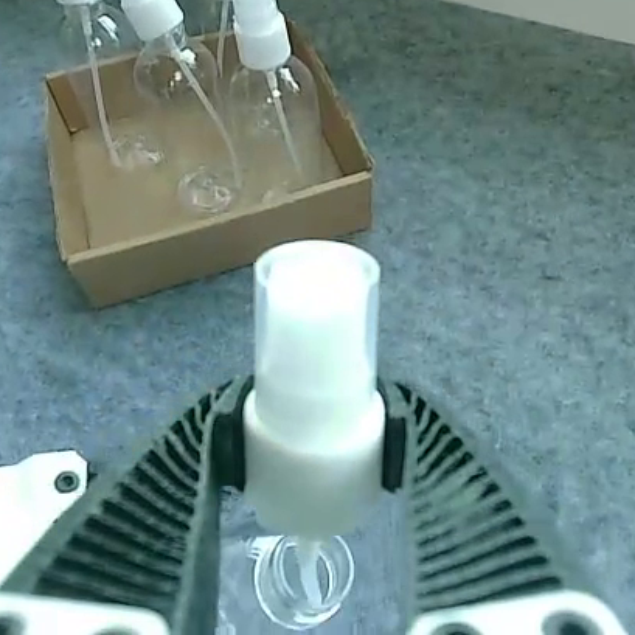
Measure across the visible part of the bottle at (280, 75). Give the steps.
Physical size ~ 3.8 cm
Edge pixels: (228, 86), (309, 69)
Size in pixels = sqrt((309 - 228)**2 + (86 - 69)**2) = 83 px
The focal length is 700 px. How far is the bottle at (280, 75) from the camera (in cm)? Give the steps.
Depth = focal length * physical size / size in pixels = 700 * 3.8 / 83 = 32.0 cm
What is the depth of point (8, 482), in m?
0.167
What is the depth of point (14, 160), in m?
0.433
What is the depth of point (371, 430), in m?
0.113
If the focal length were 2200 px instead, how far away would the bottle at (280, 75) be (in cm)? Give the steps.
Depth = focal length * physical size / size in pixels = 2200 * 3.8 / 83 = 100.7 cm
